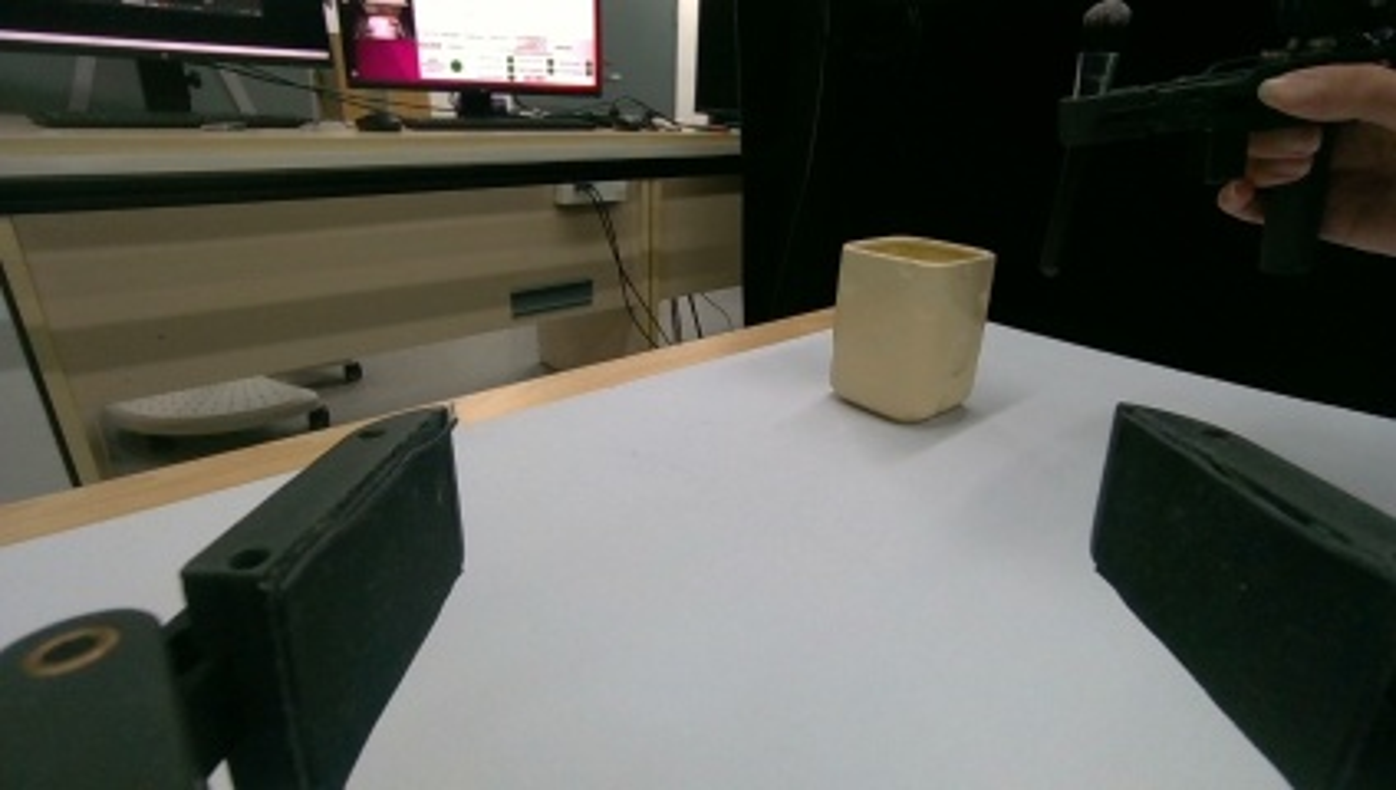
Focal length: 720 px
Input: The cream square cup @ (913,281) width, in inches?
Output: 3.9 inches
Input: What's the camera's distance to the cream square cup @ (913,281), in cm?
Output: 43.8 centimeters
